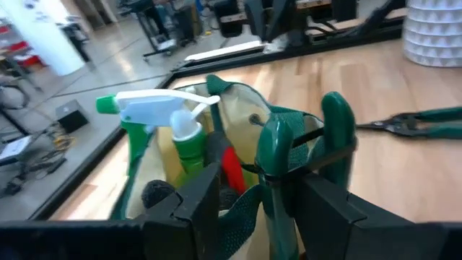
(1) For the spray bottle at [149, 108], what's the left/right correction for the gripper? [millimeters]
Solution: 77 mm to the left
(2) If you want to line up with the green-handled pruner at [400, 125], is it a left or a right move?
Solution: right
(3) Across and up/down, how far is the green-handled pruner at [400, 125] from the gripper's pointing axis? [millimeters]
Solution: 206 mm to the right / 39 mm down
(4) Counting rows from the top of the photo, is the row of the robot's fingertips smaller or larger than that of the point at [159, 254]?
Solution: smaller
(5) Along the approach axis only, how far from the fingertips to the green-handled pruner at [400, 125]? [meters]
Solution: 0.189 m
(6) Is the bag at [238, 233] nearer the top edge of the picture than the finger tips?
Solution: nope
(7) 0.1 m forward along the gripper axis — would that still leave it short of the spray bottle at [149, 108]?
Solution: nope
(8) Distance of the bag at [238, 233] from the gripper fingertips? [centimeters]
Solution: 3.3 cm
